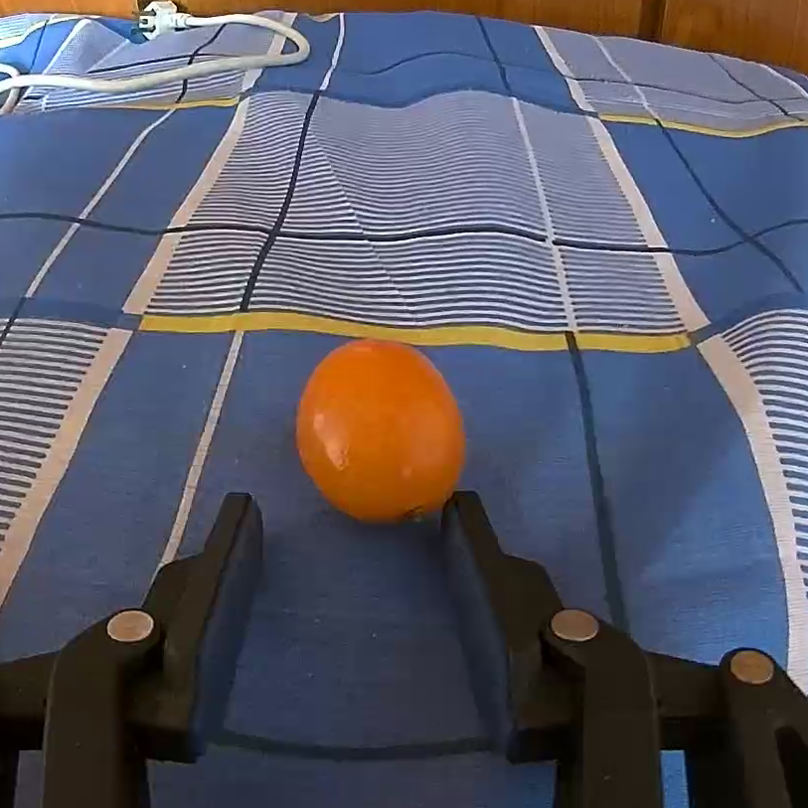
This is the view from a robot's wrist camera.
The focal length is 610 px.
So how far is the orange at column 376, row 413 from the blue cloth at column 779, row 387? 116 mm.
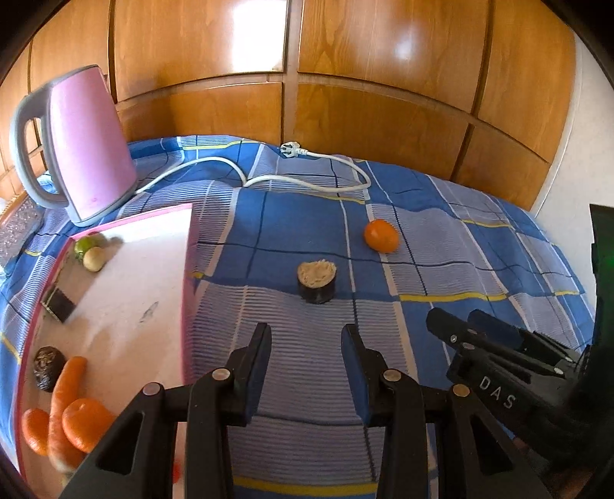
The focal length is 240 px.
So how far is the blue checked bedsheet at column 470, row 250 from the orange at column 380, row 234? 153 mm.
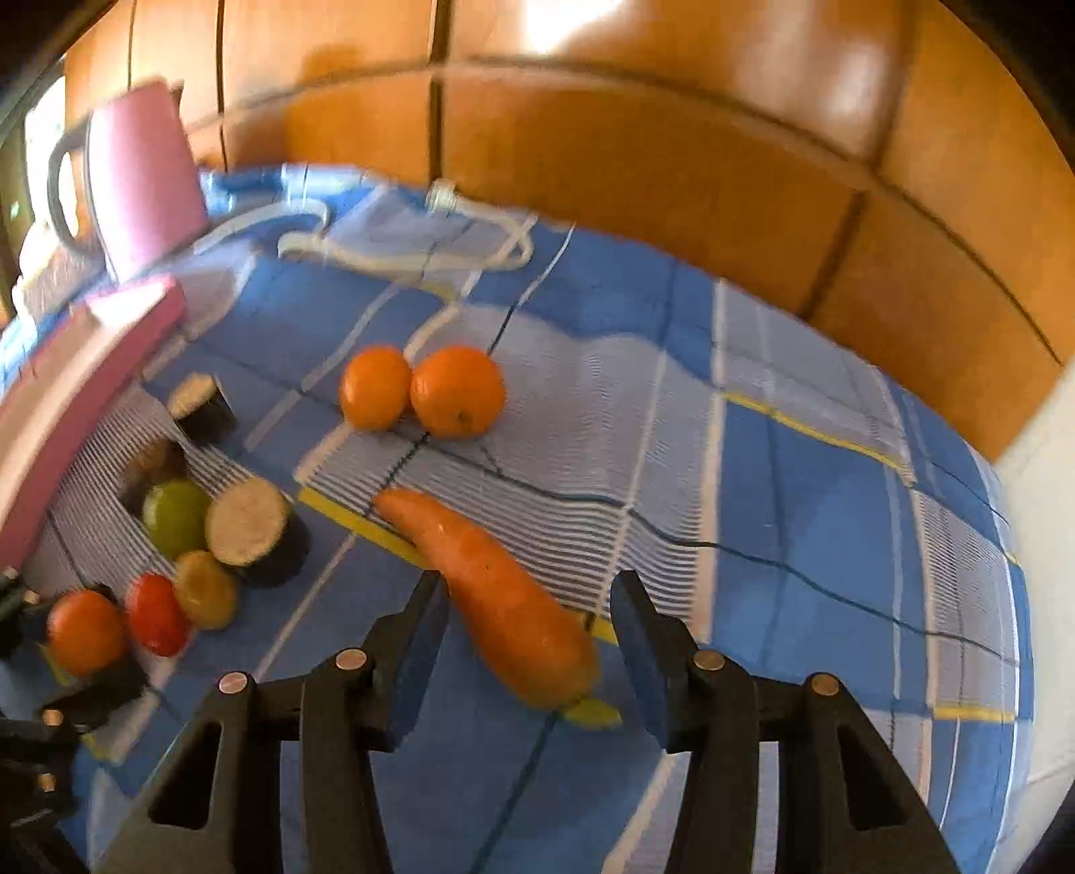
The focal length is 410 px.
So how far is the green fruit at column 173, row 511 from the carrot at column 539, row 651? 140 mm.
